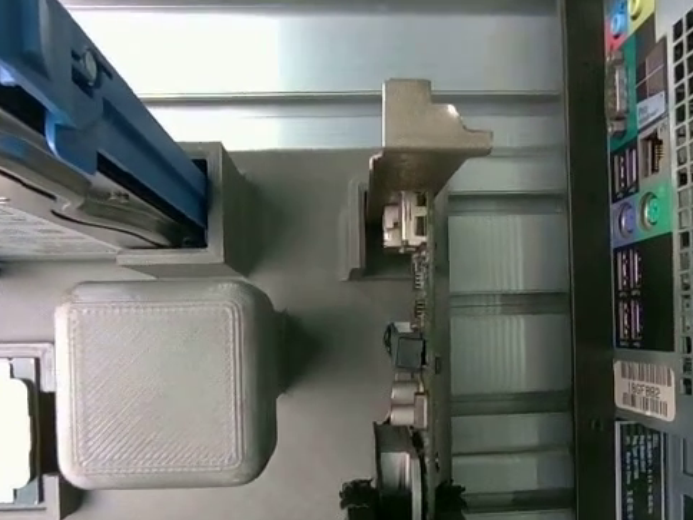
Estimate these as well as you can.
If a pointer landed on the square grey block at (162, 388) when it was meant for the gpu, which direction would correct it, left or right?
Right.
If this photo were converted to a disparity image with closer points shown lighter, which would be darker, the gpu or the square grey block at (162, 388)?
The gpu.
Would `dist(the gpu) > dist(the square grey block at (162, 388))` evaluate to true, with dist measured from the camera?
Yes.
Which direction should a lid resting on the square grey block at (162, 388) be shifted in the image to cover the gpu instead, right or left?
Right.
